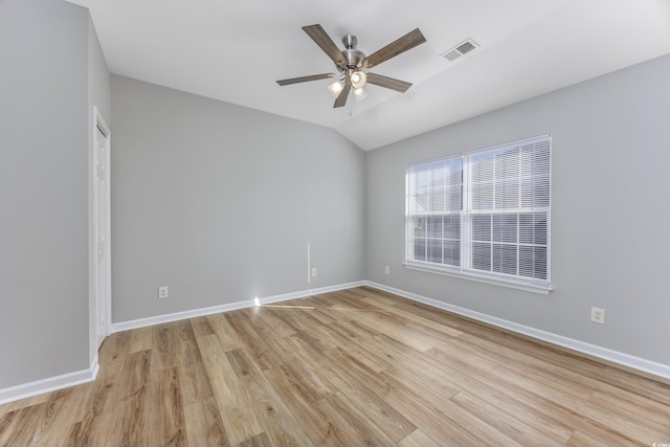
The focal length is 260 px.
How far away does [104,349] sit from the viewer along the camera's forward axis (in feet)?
7.80

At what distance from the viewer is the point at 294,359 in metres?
2.24

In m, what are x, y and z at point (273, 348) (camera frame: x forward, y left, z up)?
(2.44, 0.58, -1.18)

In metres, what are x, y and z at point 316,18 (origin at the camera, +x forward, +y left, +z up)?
(2.01, 0.14, 1.60)

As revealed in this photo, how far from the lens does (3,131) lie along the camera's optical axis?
1.74 m

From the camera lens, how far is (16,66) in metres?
1.78

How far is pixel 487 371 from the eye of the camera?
206 centimetres

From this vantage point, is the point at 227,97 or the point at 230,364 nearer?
the point at 230,364

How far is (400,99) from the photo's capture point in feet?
10.6

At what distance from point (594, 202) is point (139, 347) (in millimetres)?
4371

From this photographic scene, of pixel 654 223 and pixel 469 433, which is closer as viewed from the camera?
pixel 469 433

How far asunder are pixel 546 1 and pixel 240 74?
2.70 m

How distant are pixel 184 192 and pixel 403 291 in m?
3.39

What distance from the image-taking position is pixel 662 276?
1.98 metres

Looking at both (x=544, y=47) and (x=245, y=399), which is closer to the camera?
(x=245, y=399)

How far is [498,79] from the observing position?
2535 mm

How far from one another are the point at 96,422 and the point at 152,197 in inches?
84.5

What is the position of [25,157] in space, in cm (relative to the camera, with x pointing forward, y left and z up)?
(179, 216, 46)

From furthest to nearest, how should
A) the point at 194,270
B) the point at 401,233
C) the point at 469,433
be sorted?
1. the point at 401,233
2. the point at 194,270
3. the point at 469,433

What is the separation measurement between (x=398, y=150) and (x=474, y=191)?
1.42 metres

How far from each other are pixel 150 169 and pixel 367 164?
3309 mm

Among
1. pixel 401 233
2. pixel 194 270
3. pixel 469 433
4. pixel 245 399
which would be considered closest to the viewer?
pixel 469 433

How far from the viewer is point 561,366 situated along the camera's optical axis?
210 centimetres
